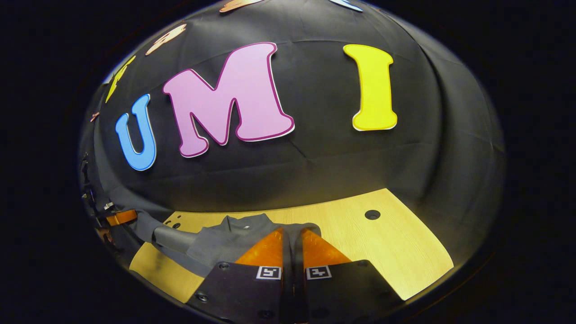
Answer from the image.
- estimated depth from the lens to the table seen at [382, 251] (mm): 238
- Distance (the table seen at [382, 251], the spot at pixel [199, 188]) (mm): 612
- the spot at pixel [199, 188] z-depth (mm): 445
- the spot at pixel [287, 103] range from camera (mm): 311
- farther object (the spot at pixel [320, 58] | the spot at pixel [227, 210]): spot at pixel [227, 210]
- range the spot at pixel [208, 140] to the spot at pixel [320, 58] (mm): 375
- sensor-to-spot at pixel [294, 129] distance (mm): 349
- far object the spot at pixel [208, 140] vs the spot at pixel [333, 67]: spot at pixel [208, 140]
